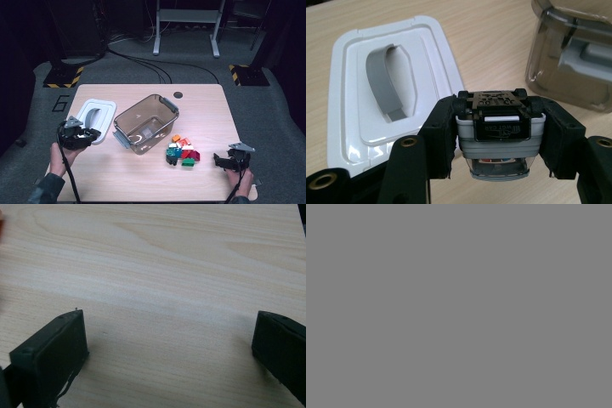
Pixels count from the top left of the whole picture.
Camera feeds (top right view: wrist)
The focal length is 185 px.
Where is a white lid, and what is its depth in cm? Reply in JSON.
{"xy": [380, 85], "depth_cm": 21.0}
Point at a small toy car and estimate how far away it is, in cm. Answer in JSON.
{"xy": [495, 127], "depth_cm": 8.0}
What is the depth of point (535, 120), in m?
0.084
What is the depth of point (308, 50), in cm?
28.8
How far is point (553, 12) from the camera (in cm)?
13.2
